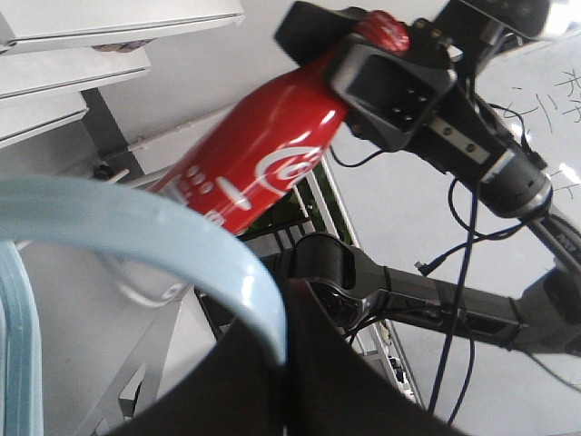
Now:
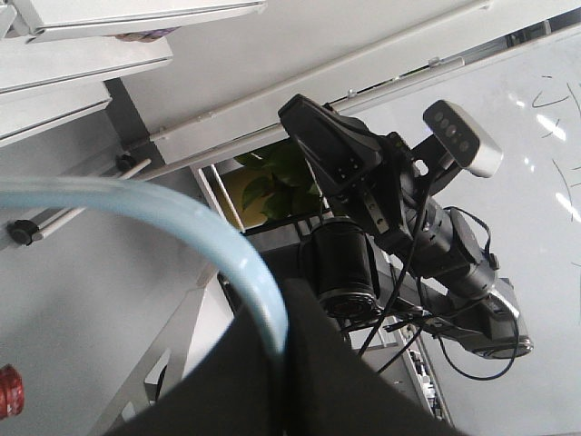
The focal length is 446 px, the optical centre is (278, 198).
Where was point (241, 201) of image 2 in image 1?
hidden
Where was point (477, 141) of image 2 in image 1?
moved
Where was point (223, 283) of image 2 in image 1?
[200, 296]
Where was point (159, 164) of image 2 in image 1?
[137, 174]
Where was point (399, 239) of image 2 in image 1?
moved
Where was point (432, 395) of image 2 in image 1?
hidden
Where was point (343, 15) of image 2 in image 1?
hidden
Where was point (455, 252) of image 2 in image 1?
moved
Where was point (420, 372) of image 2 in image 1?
[401, 379]
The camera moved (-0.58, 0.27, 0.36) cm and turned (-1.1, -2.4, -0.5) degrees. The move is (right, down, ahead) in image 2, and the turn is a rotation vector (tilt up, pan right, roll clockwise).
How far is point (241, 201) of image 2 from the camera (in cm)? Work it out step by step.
Same point in image 1: hidden, so can't triangulate
Depth ≈ 196.1 cm
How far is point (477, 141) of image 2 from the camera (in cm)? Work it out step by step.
Same point in image 1: it moved, so can't triangulate
Depth ≈ 31.7 cm
